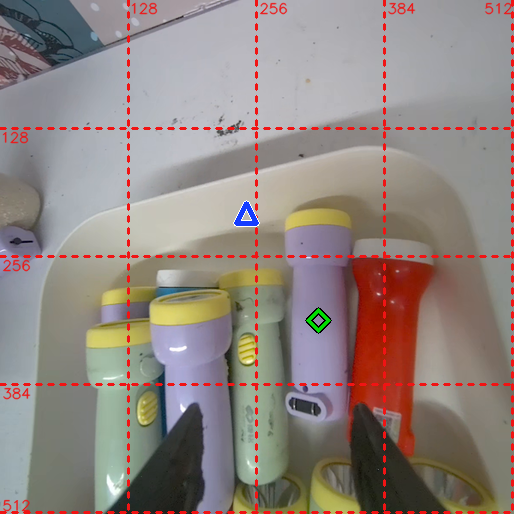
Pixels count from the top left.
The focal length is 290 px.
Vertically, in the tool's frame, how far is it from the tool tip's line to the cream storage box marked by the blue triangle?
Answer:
up: 2.0 centimeters
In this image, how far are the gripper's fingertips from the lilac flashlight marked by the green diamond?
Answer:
8.9 centimeters
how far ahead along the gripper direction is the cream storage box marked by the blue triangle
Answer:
13.4 centimeters
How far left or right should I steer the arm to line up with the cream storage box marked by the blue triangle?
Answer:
left: 2.3 centimeters
